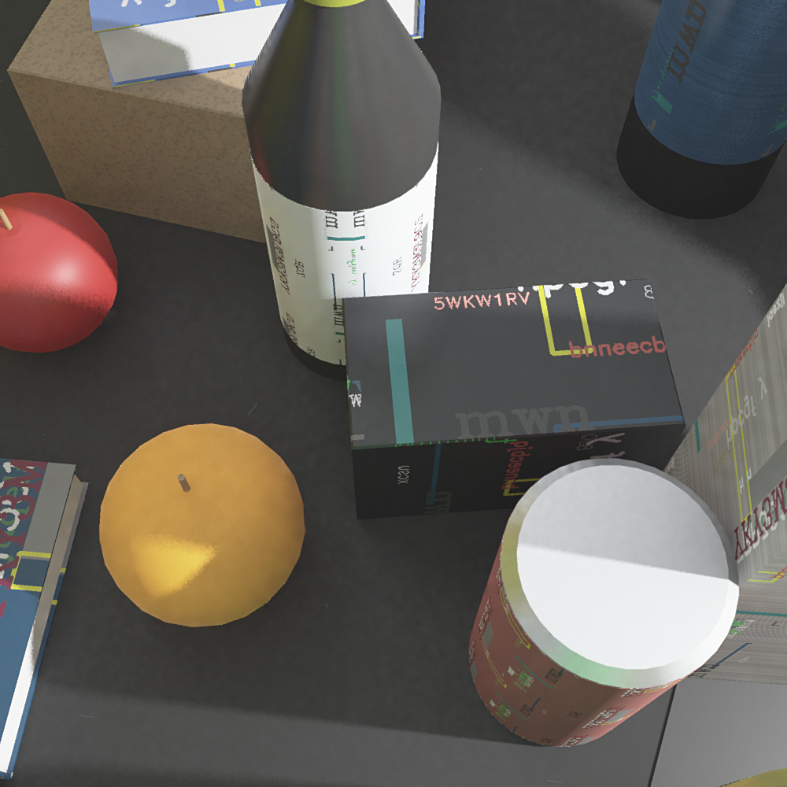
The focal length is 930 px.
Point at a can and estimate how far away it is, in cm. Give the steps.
Position in the image: (600, 600)
Edges: (521, 499), (659, 694)
Size in the image = √((659 − 521)² + (694 − 499)²) = 239 px
True size ≈ 6.4 cm
Depth = focal length × true size / size in the image = 930 × 6.4 / 239 = 24.9 cm
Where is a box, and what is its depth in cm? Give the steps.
Position in the image: (500, 391)
Edges: (348, 408), (675, 387)
Size in the image = √((675 − 348)² + (408 − 387)²) = 328 px
True size ≈ 11.9 cm
Depth = focal length × true size / size in the image = 930 × 11.9 / 328 = 33.7 cm
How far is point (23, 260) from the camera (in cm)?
37.7
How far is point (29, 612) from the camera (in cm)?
35.2
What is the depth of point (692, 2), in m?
0.377
